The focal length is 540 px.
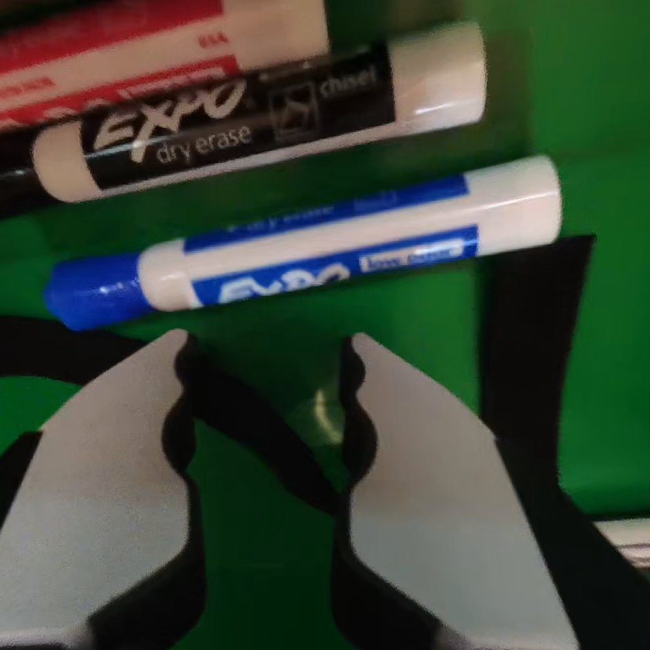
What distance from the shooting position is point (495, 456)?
3.67 inches

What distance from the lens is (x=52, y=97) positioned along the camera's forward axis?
0.11 m

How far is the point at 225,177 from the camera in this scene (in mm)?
133

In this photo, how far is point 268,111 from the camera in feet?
0.36

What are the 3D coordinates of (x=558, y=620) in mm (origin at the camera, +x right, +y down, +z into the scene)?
(28, 36, 67)

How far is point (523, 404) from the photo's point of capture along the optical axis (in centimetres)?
15.9

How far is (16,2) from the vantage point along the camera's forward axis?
0.10 m

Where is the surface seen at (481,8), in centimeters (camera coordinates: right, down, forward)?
(3.0, -6.2, 11.9)

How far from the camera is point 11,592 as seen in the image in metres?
0.06

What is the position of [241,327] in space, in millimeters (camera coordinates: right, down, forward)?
(-25, 2, 152)

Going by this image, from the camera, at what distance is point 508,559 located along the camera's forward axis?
0.07 metres

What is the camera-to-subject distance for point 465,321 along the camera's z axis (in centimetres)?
15.1
